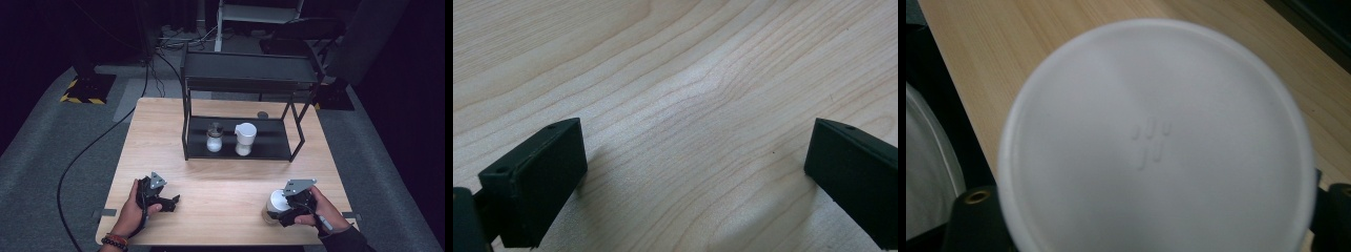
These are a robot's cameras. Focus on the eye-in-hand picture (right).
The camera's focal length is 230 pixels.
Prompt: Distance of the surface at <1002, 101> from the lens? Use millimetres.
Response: ~247 mm.

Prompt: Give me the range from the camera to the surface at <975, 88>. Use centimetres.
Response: ~25.2 cm.

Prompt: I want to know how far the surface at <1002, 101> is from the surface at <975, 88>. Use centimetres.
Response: ~3.6 cm.

